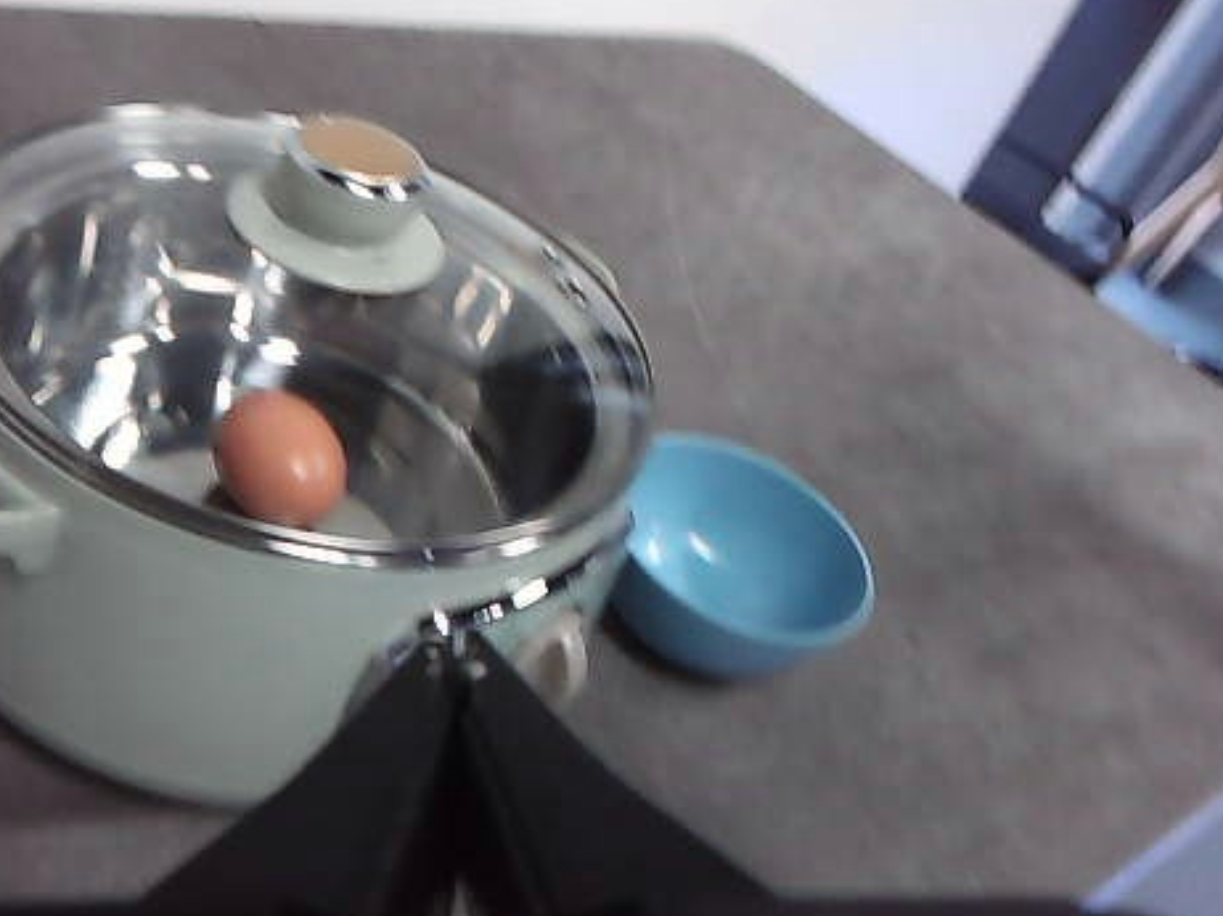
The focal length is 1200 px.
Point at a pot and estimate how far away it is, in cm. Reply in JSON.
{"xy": [199, 589], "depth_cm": 31.4}
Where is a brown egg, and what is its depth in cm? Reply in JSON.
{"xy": [279, 456], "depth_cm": 41.3}
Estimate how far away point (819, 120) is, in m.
1.098
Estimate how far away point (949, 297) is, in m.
0.880
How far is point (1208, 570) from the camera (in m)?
0.696
